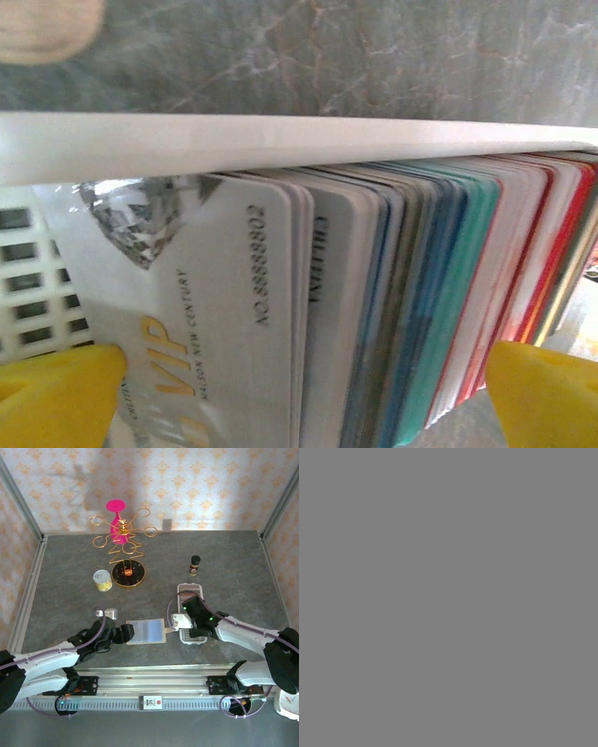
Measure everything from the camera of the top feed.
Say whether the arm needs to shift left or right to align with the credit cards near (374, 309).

From what I can see, right.

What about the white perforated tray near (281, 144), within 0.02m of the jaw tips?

no

